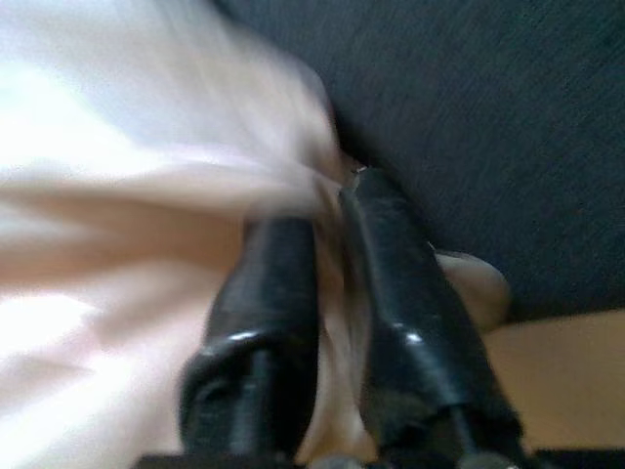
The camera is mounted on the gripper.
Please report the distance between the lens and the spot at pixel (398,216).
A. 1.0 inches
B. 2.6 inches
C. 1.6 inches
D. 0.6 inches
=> B.
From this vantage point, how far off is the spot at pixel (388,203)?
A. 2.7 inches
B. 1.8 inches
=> A.
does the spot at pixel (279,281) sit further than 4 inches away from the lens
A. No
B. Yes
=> A.
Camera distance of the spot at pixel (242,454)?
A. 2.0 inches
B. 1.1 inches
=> A.
